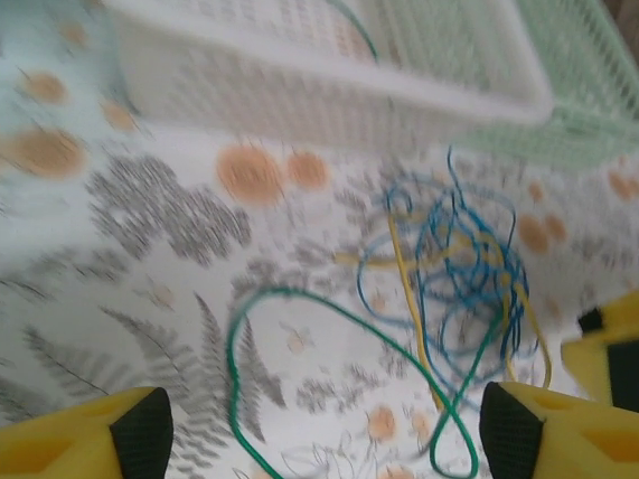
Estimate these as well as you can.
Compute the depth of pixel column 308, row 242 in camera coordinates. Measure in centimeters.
26 cm
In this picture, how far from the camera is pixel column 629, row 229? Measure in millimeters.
477 mm
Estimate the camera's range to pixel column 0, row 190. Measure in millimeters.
195 mm
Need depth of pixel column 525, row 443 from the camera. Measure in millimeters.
75 mm
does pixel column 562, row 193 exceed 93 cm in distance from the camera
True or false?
False
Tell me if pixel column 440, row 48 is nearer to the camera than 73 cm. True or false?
True
